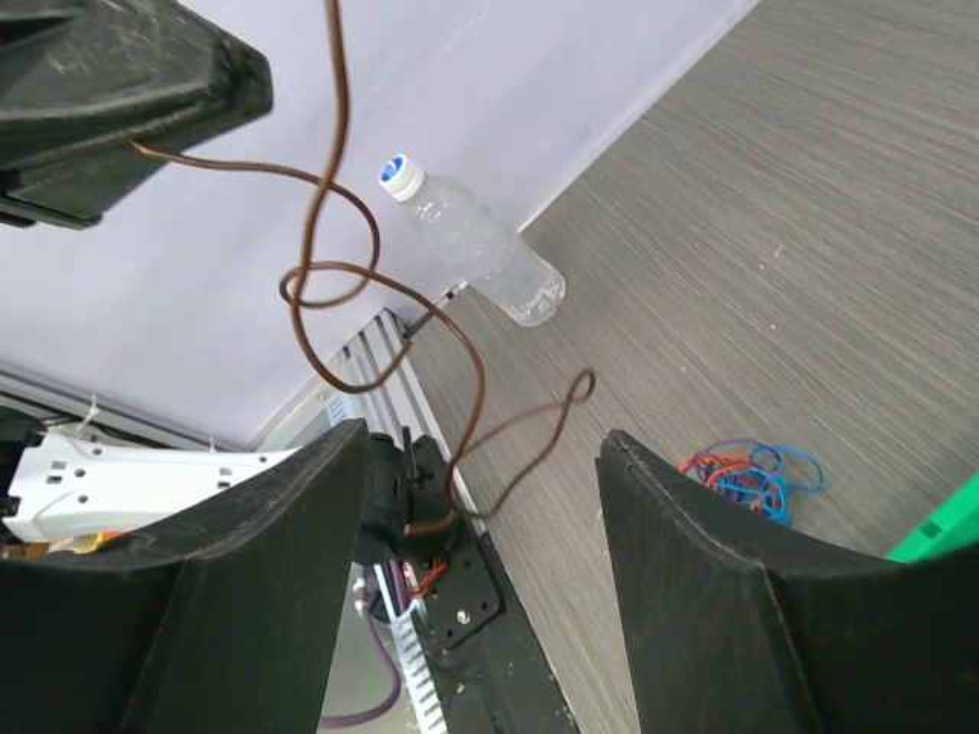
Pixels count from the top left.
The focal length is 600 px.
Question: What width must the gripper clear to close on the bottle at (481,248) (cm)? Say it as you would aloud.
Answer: six centimetres

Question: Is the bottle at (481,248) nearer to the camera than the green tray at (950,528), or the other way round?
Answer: the green tray

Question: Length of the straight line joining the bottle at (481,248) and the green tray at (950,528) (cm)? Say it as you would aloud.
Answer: thirty-seven centimetres

